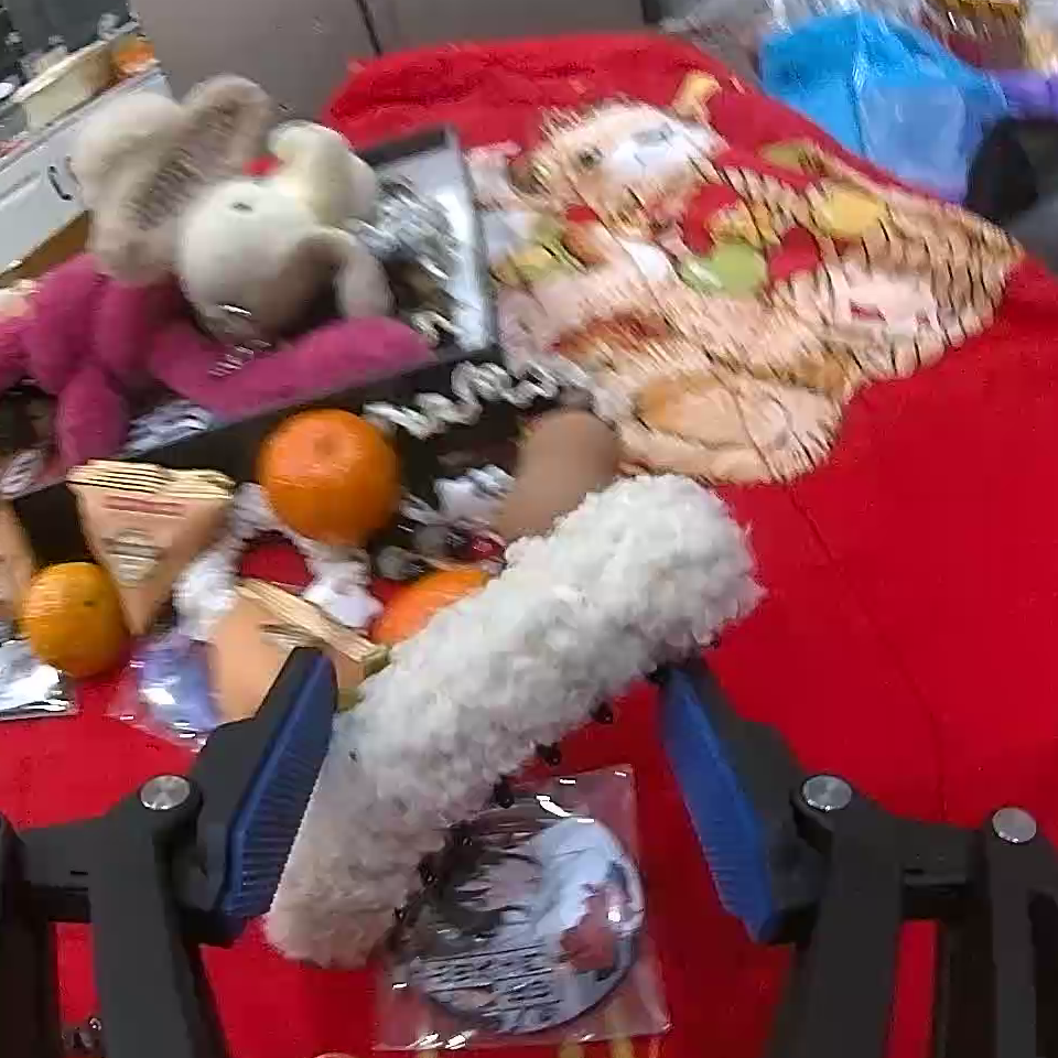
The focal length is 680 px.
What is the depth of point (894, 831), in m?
0.06
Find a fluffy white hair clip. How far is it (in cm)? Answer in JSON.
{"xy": [530, 688], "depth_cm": 10.4}
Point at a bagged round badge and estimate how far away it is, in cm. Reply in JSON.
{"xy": [525, 908], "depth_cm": 12.4}
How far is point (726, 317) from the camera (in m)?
0.24
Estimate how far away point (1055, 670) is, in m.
0.12
